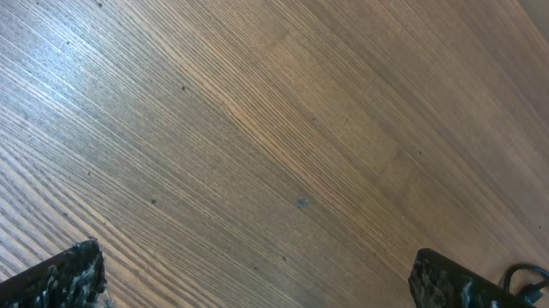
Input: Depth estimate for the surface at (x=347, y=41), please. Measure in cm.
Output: approx. 32.4 centimeters
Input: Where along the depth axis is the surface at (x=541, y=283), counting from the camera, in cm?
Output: approx. 41.3 centimeters
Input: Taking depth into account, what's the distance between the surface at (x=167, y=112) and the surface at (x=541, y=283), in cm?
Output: approx. 48.5 centimeters
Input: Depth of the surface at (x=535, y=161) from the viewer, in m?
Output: approx. 0.423 meters
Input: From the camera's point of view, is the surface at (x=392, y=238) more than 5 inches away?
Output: yes
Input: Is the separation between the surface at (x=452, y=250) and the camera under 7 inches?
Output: no
